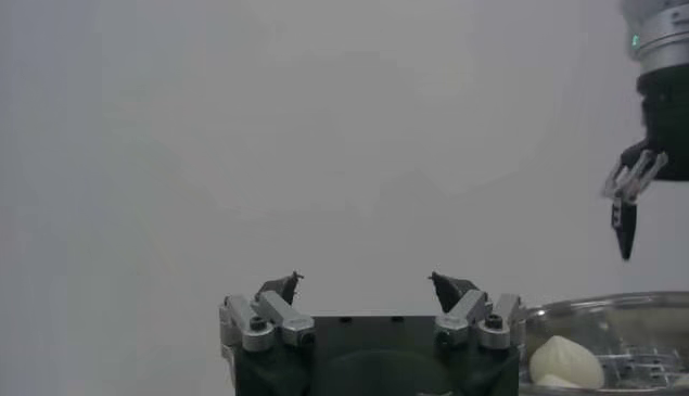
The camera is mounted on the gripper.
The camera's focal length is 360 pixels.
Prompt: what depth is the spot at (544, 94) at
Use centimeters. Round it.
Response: Approximately 67 centimeters.

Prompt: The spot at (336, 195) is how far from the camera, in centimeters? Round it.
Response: Approximately 65 centimeters.

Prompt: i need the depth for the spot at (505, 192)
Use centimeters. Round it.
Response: Approximately 65 centimeters.

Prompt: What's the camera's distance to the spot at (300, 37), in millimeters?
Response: Approximately 662 millimeters.

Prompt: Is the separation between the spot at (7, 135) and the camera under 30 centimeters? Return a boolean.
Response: False

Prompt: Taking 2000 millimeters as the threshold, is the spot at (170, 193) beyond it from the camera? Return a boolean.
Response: False

